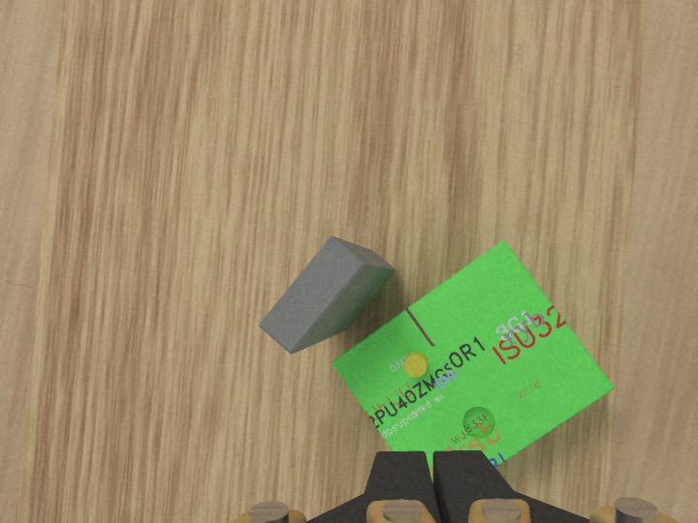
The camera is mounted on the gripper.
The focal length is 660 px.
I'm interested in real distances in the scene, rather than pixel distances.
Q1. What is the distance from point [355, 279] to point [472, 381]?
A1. 7.5cm

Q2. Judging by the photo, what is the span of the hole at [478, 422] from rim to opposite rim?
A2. 1.2cm

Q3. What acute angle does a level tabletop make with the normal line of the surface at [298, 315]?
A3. 90°

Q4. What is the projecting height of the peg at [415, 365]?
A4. 1.2cm

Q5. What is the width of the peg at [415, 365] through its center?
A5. 0.8cm

